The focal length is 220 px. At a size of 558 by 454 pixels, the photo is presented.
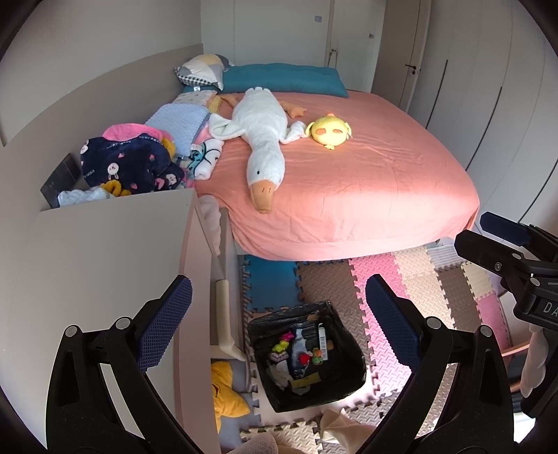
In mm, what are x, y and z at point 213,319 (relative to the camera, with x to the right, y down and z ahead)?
(-171, 249, 495)

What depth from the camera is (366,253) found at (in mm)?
1066

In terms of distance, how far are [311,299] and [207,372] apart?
748mm

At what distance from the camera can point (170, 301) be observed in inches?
3.40

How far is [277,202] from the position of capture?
2.522 feet

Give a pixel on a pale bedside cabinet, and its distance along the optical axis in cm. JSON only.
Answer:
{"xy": [115, 244], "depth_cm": 25.3}

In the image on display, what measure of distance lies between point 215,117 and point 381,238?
3.243 feet

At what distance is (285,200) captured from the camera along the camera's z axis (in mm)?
773

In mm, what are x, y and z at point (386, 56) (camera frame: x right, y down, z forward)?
(1505, -2334, 2065)

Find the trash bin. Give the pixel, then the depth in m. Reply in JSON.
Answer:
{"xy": [307, 356], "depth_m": 0.744}

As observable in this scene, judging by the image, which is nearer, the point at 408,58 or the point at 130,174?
the point at 130,174

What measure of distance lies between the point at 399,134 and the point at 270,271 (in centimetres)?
117.3

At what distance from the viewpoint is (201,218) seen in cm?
37.7

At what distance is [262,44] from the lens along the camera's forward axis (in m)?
1.980

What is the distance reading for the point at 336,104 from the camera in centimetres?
142.9

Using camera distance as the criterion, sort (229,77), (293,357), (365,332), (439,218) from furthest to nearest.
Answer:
(229,77), (439,218), (365,332), (293,357)

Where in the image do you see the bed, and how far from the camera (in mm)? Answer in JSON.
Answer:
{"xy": [366, 182], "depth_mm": 827}

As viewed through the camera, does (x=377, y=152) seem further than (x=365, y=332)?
Yes

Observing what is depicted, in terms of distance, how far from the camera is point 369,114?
134.5 cm

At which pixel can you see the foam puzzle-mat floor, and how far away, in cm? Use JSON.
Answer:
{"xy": [394, 276], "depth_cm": 103.6}

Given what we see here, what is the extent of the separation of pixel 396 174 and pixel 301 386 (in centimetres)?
100.3
